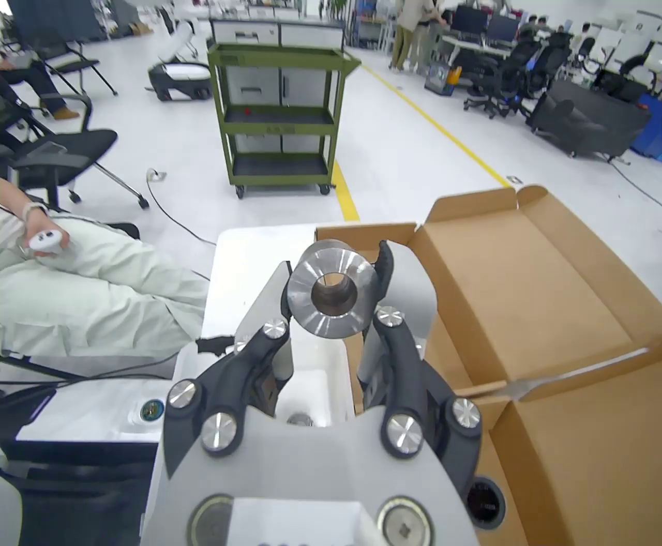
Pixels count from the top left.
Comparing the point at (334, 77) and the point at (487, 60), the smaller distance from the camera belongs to the point at (334, 77).
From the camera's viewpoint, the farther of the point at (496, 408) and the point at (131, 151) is the point at (131, 151).
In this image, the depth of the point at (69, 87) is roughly 2.5 m.
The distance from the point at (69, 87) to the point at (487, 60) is 5.0 m.
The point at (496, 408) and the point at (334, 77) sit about 1.7 m from each other.
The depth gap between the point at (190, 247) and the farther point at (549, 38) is 1.1 m.
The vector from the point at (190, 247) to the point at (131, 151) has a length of 1.3 m.
